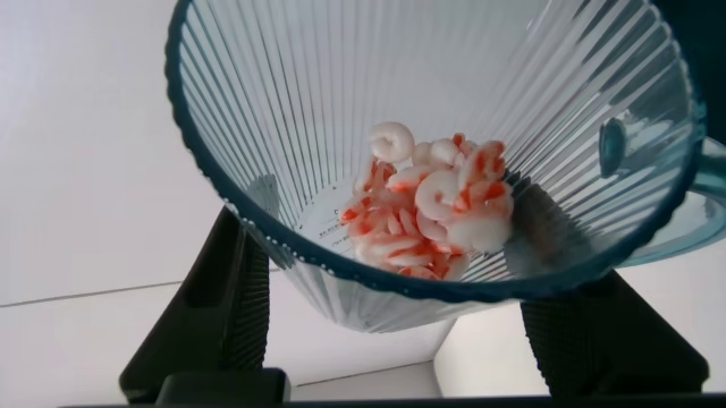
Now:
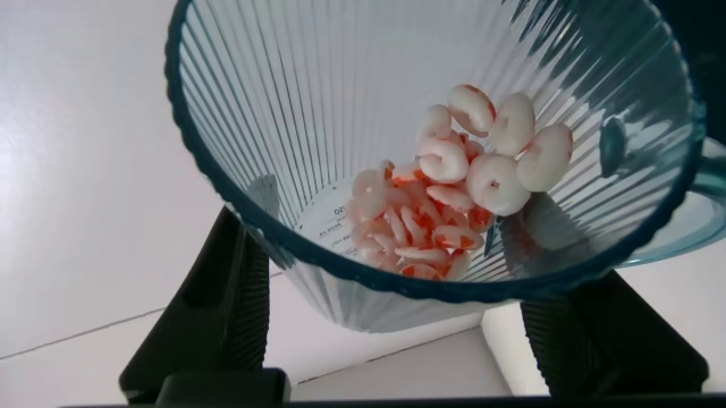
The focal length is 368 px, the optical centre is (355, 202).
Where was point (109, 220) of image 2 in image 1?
[93, 177]
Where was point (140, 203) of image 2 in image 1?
[135, 165]
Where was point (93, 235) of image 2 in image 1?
[69, 190]
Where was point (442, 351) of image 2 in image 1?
[390, 382]
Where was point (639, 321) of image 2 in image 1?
on the gripper
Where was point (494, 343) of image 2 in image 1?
[442, 380]
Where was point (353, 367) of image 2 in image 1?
[296, 388]
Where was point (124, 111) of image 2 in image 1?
[153, 60]
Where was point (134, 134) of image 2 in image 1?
[155, 87]
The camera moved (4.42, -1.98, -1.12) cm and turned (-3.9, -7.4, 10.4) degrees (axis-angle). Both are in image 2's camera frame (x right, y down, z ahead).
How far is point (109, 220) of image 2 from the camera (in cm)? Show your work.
Match in image 1: (93, 177)
Lens distortion: small
With the camera's turn undone = (93, 177) rotated by (3.9, 7.4, -10.4) degrees = (156, 195)
Shift in x = 156 - 109 = 47 px
Pixels from centre = 156 - 355 = -199 px
Depth = (focal length * move right - pixels from centre * move ahead) / shift = (368 * 4.42 - (-199) * (-1.12)) / 47 = (1626.56 - 222.88) / 47 = 1403.68 / 47 = 29.9 cm
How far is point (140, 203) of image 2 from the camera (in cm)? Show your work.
Match in image 1: (135, 165)
Lens distortion: small
With the camera's turn undone = (135, 165) rotated by (3.9, 7.4, -10.4) degrees = (189, 177)
Shift in x = 189 - 140 = 49 px
Pixels from centre = 189 - 355 = -166 px
Depth = (focal length * move right - pixels from centre * move ahead) / shift = (368 * 4.42 - (-166) * (-1.12)) / 49 = (1626.56 - 185.92) / 49 = 1440.64 / 49 = 29.4 cm
